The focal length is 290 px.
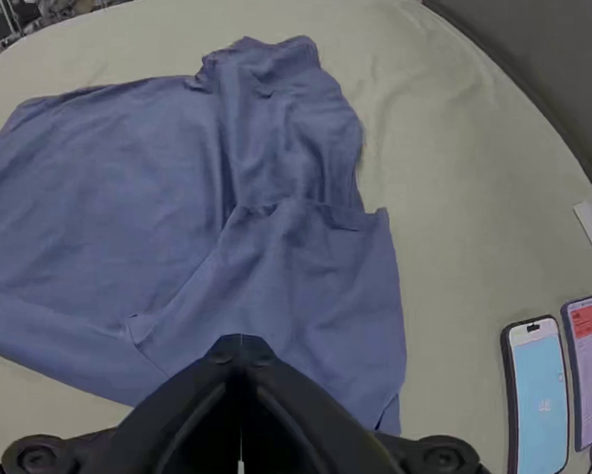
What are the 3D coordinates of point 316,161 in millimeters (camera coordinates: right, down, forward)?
(23, -81, 315)

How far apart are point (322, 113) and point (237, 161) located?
5.50 inches

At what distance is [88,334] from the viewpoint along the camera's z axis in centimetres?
20.1

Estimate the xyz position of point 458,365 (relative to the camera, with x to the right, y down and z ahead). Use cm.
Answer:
(14.1, 10.8, 21.6)

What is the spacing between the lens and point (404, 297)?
24.6cm

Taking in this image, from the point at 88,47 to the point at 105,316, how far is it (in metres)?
0.787

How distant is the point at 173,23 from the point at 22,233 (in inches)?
26.83

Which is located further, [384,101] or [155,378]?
[384,101]

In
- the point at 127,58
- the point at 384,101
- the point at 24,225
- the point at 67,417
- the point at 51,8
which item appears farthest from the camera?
the point at 51,8

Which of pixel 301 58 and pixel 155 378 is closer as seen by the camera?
pixel 155 378

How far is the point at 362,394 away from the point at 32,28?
249.51 inches

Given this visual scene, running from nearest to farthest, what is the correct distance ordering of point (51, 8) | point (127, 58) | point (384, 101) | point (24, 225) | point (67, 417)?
point (67, 417) < point (24, 225) < point (384, 101) < point (127, 58) < point (51, 8)

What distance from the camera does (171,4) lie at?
0.751m

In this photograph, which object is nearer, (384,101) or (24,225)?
(24,225)

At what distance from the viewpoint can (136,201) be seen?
0.904 feet

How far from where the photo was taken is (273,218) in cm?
26.7

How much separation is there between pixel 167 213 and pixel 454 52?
72.7 centimetres

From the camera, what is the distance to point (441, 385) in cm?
20.8

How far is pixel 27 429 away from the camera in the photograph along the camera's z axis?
0.150 metres

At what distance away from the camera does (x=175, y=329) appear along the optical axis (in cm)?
21.3

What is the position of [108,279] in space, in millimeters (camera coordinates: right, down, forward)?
(-168, 41, 229)

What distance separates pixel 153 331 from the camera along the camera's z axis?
210 millimetres

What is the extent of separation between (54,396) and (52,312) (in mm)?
81
